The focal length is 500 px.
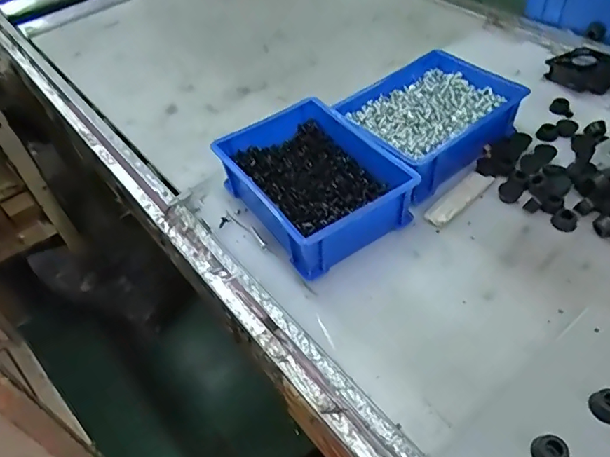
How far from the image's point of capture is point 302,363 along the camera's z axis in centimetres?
43.5

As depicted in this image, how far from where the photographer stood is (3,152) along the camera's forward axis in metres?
1.127

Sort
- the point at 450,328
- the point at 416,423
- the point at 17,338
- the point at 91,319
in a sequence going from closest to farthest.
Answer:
the point at 416,423
the point at 450,328
the point at 17,338
the point at 91,319

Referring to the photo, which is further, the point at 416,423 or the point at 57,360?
the point at 57,360

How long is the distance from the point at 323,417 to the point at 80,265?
1076 mm

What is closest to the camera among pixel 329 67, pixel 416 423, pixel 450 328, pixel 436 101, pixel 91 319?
pixel 416 423

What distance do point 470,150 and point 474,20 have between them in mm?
359

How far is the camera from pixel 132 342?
4.348 ft

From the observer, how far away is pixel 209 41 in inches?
32.32

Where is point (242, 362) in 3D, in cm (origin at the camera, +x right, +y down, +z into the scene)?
(-16.0, 34.3, 126.9)

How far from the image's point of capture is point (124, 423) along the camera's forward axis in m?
1.230

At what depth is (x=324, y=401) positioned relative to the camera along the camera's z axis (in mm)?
412

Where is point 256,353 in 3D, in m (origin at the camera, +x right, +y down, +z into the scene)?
(-0.048, 0.122, 0.485)

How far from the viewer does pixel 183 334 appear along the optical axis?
1.322 meters

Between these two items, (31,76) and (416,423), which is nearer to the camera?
(416,423)

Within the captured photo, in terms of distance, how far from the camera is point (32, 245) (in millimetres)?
1264

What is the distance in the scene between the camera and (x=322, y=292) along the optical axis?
0.489m

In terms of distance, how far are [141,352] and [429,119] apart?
1033mm

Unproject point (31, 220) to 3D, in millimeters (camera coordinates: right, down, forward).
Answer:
(-673, -20, 1226)

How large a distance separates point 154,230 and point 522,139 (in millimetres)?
453

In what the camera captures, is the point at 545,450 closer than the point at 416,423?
Yes

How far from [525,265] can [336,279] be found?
0.613 feet

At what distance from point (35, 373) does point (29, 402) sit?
1.597 feet
